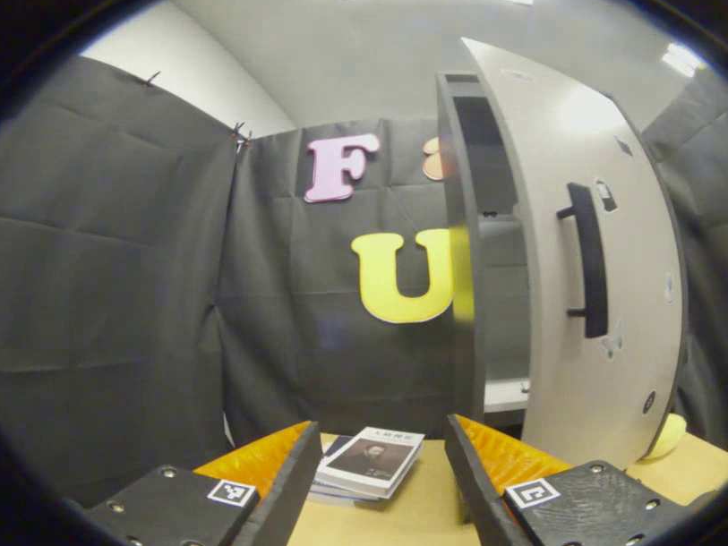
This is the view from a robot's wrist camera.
- how far the surface at (359, 142) from the surface at (419, 138)
In cm, please. Tell me briefly.
- Straight line: 25.6 centimeters.
- how far the surface at (301, 281) from the surface at (366, 245)
In cm, please. Tell me briefly.
- Straight line: 27.6 centimeters.
- how far the surface at (321, 94) from the surface at (254, 434)
In cm, please. Tell me briefly.
- Straight line: 317.4 centimeters.
- How far off is the surface at (359, 142) from whoever took this picture (cm)? Tell me briefly.
- Somewhere near 112.4 centimeters.
- Could you estimate how far the surface at (366, 245) is from the camera (cm)? Tell me briefly.
- Maybe 99.1 centimeters.
